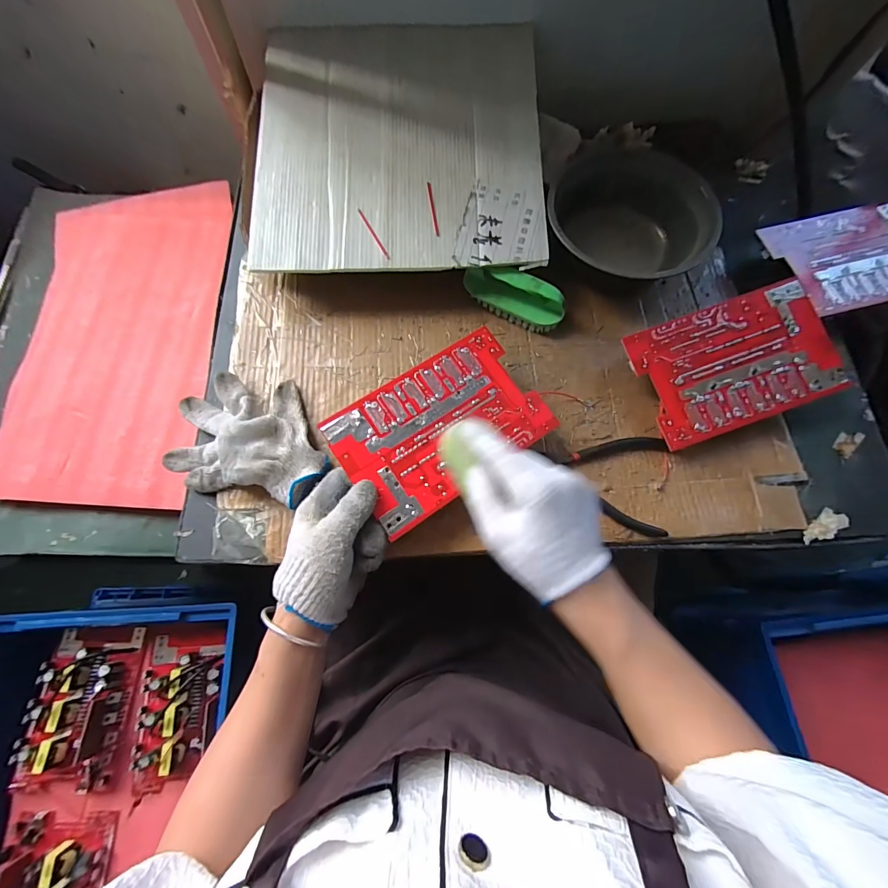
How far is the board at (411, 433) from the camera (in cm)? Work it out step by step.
Endpoints: (338, 463), (503, 350)
Physical size: about 19.2 cm
Size in the image = sqrt((503 - 338)^2 + (463 - 350)^2) = 200 px
Focal length: about 390 px
Depth = focal length * physical size / size in the image = 390 * 19.2 / 200 = 37.4 cm
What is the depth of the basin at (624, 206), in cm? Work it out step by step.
Endpoints: (546, 213), (721, 213)
Physical size: about 21.9 cm
Size in the image = 721 - 546 = 175 px
Depth = focal length * physical size / size in the image = 390 * 21.9 / 175 = 48.8 cm
